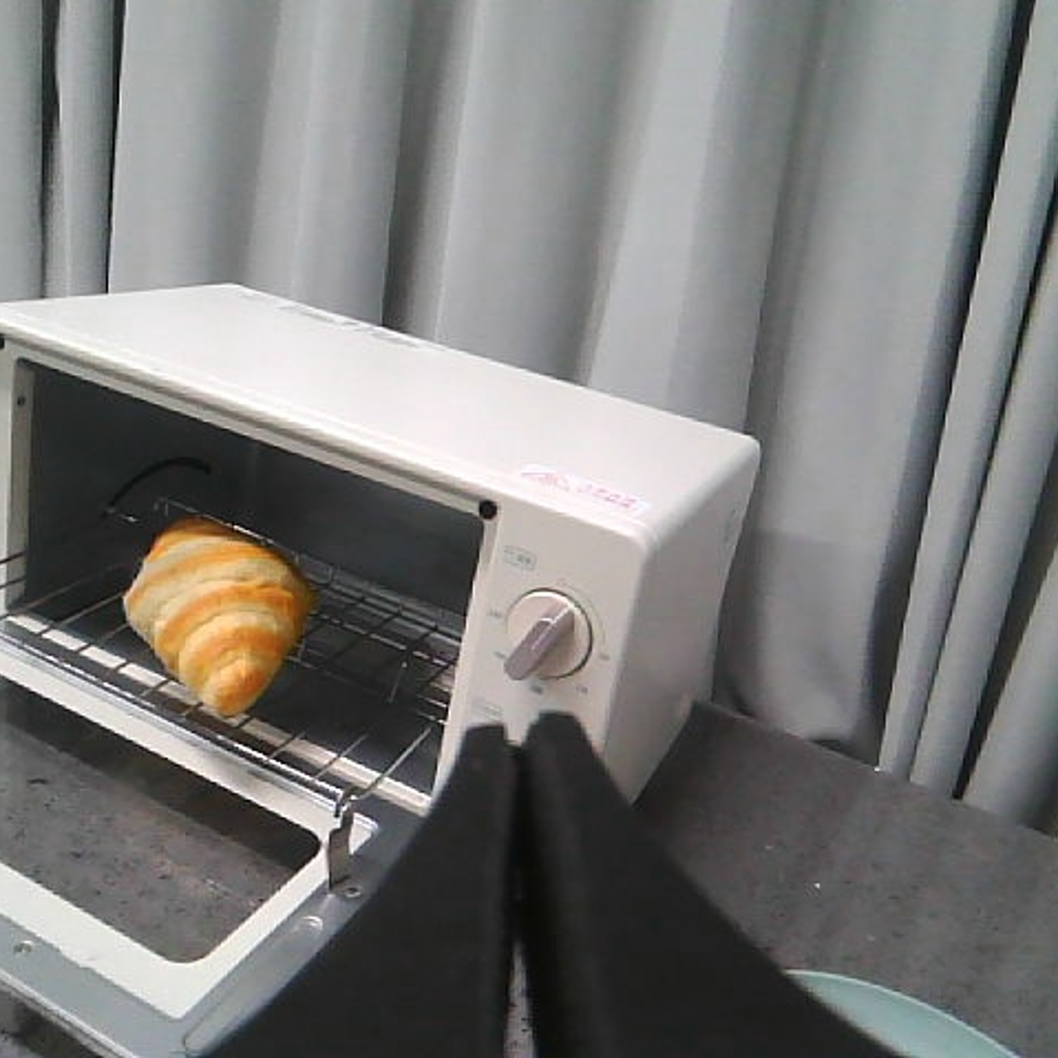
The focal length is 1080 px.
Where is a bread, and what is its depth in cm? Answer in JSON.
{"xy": [215, 599], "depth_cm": 49.4}
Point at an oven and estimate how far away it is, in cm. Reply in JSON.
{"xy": [111, 860], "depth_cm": 48.0}
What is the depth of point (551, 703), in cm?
44.0
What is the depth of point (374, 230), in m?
0.79
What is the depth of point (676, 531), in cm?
44.6
